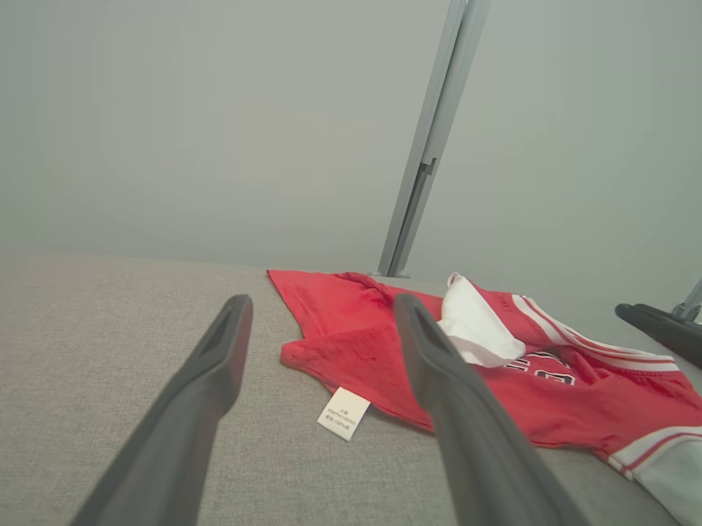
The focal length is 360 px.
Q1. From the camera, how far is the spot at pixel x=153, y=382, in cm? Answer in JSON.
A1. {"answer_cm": 24.3}

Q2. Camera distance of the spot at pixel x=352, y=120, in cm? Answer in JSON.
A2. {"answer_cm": 65.7}

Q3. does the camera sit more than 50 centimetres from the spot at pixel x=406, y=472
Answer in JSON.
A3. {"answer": false}

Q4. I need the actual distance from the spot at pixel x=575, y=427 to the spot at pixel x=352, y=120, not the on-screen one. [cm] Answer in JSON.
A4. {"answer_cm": 56.0}

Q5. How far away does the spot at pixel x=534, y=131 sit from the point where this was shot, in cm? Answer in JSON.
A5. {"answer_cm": 76.4}

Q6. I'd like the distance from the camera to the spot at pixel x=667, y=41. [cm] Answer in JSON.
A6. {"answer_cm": 72.7}

